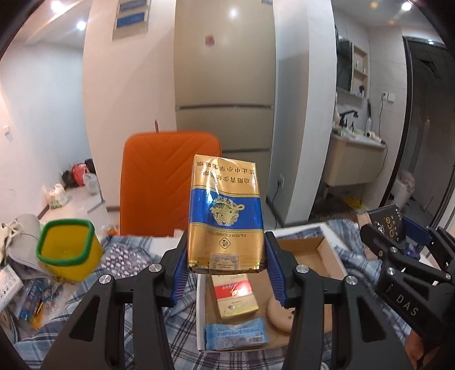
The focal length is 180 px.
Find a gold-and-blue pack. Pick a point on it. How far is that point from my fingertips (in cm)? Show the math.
Where the fingertips would meet: pixel (226, 235), depth ≈ 13.1 cm
Gold-and-blue pack: pixel (225, 228), depth ≈ 10.5 cm
Forward = object depth - fingertip depth = 10.5 - 13.1 = -2.6 cm
Right of the fingertips ≈ -0.1 cm
Down from the fingertips ≈ -1.1 cm
Distance = sqrt(forward^2 + right^2 + down^2) = sqrt((-2.6)^2 + (-0.1)^2 + (-1.1)^2) = 2.8 cm
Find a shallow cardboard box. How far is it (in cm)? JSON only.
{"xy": [315, 252], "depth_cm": 31.1}
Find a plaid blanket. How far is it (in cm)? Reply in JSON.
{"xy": [181, 318], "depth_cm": 20.8}
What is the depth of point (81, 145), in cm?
213.6
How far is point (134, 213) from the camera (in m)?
0.556
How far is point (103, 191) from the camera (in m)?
1.448
